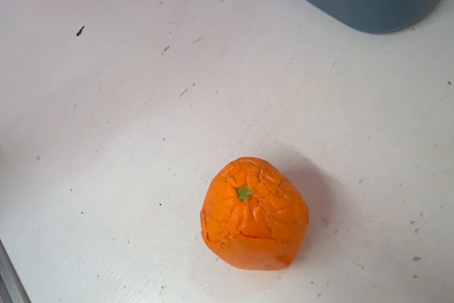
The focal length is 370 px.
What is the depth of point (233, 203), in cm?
20.9
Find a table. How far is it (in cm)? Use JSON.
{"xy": [155, 50], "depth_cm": 37.4}
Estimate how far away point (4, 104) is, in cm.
43.7
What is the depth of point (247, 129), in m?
0.30
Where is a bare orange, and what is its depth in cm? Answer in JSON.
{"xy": [254, 216], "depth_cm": 20.6}
